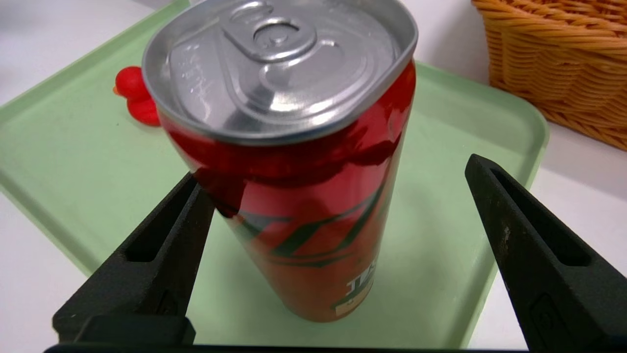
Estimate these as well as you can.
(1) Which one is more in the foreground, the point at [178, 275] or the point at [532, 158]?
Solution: the point at [178, 275]
